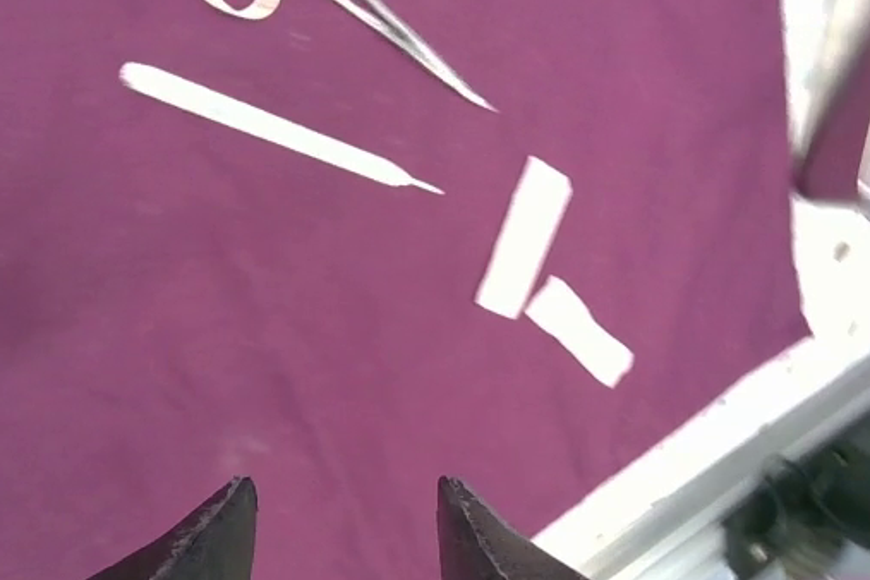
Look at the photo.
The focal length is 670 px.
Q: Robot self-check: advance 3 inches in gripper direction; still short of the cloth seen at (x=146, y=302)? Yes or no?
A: yes
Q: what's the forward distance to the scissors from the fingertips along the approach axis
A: ~7.3 inches
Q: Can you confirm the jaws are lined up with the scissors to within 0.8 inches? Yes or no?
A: no
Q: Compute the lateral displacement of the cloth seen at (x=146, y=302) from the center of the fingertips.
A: left: 3.1 inches
